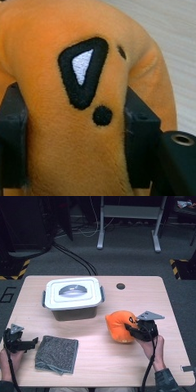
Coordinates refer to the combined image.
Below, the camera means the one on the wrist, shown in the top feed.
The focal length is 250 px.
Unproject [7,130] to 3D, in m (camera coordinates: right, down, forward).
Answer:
(-0.026, 0.010, 0.069)

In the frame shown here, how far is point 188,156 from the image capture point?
69mm

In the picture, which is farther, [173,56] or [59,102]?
[173,56]

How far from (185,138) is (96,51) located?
0.117 feet

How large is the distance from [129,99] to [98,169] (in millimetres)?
25

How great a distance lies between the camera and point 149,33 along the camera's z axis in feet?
0.96

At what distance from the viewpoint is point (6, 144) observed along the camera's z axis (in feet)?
0.23

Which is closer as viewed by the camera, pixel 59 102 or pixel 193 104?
pixel 59 102

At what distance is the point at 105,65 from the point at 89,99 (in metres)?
0.01

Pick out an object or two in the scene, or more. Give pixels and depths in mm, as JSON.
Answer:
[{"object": "soft orange toy", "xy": [55, 88], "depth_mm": 75}]

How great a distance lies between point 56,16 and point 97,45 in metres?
0.02

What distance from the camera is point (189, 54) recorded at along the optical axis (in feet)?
0.93

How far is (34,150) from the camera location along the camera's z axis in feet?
0.25

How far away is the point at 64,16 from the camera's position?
0.08 metres

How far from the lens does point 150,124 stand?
77 mm

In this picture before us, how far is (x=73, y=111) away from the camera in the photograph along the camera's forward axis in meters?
0.07

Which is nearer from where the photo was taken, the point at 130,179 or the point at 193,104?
the point at 130,179

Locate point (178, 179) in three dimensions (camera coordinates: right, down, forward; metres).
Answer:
(0.018, 0.019, 0.063)
